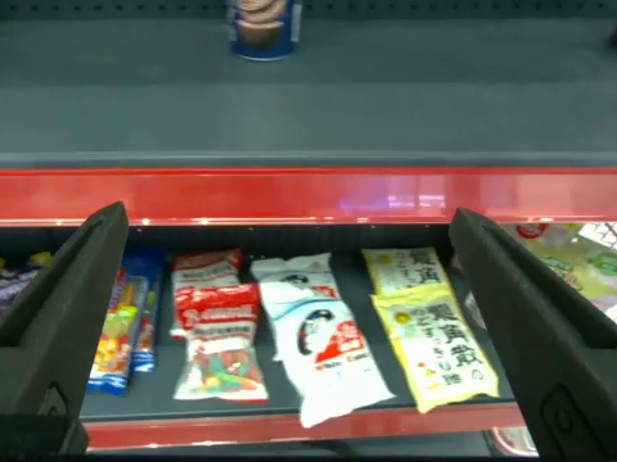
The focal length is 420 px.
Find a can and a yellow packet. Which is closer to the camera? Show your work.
Can: at (265, 19), depth ≈ 36.8 cm
Yellow packet: at (447, 367), depth ≈ 57.4 cm
Depths: 36.8 < 57.4
Closer: can
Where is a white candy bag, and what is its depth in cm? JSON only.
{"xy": [330, 367], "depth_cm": 55.1}
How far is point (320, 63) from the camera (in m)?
0.388
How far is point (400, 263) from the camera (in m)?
0.693
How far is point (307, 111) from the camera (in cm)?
32.5
